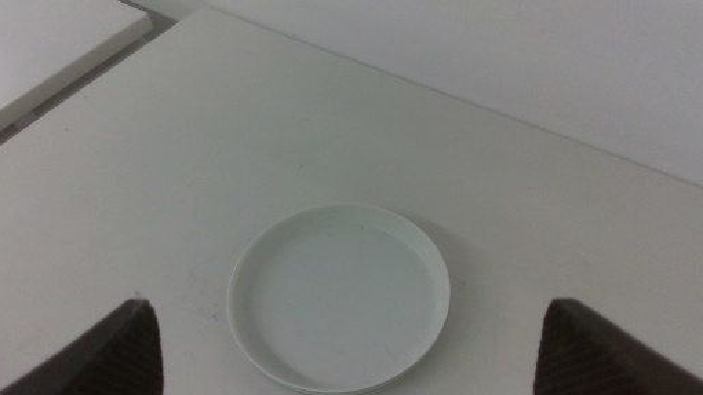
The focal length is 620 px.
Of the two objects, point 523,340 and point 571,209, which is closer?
point 523,340

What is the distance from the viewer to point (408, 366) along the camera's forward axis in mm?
482

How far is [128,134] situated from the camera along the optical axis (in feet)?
2.363

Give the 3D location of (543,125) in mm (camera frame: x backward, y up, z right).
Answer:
(-675, 76, 202)

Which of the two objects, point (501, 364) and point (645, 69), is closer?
point (501, 364)

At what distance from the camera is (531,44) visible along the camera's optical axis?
617mm

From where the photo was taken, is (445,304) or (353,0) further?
(353,0)

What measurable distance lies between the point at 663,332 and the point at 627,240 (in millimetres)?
93

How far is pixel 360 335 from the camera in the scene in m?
0.516

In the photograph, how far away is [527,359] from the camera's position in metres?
0.500

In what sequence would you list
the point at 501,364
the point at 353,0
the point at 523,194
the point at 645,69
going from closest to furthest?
the point at 501,364 < the point at 645,69 < the point at 523,194 < the point at 353,0

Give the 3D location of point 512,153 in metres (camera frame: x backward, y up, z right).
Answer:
(-0.659, 0.046, 0.166)

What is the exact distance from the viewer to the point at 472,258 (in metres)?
0.571

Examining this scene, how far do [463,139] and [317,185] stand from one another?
6.56 inches

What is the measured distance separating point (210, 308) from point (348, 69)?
370 millimetres

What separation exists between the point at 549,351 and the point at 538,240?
48.2 cm

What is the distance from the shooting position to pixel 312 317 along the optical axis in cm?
52.9

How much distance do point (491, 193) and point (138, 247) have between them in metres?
0.350

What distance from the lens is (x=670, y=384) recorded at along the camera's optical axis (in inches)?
3.47

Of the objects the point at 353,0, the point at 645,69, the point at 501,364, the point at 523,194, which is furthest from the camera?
the point at 353,0

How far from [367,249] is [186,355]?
0.184 metres

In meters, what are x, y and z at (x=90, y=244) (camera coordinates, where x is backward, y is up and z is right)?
(-0.605, -0.047, -0.259)

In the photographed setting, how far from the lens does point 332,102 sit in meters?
0.738
